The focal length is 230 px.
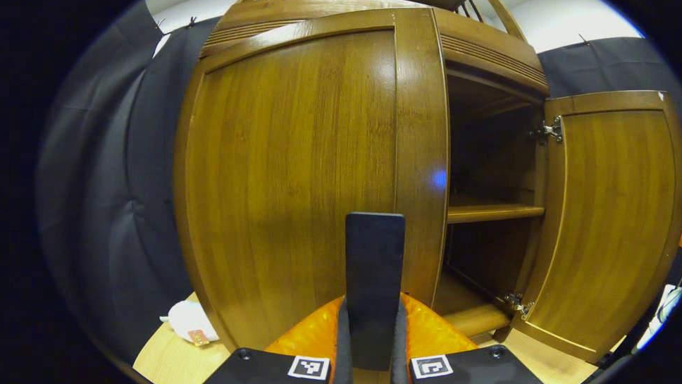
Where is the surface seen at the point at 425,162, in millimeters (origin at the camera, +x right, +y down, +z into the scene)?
(61, -25, 154)

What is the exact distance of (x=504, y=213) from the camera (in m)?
0.262

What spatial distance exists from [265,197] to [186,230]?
0.432 feet

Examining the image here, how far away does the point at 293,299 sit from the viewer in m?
0.202

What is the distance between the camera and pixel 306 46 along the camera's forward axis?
0.596 feet

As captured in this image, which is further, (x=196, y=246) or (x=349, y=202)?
(x=196, y=246)

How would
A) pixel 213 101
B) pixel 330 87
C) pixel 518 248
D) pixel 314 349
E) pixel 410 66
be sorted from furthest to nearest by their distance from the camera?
1. pixel 518 248
2. pixel 213 101
3. pixel 330 87
4. pixel 410 66
5. pixel 314 349

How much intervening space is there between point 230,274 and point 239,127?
0.597 feet

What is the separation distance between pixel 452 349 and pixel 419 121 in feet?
0.540

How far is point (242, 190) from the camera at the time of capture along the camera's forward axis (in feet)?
0.684

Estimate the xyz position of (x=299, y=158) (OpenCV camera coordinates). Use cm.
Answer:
(-3.6, -3.2, 19.0)

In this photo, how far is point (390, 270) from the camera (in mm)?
114

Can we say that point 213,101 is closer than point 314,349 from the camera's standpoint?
No

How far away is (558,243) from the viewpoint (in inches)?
9.00

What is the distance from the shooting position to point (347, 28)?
0.536 feet

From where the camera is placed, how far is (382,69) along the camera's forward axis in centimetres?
16.3

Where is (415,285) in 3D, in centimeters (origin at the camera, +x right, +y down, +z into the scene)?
(5.8, 8.6, 16.0)

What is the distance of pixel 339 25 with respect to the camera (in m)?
0.163

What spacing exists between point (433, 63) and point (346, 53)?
8.1 centimetres

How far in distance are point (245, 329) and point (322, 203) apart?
0.235 meters

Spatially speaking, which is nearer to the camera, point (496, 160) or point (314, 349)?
point (314, 349)

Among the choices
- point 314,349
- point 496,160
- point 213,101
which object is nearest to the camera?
point 314,349

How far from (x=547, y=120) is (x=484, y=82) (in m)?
0.144
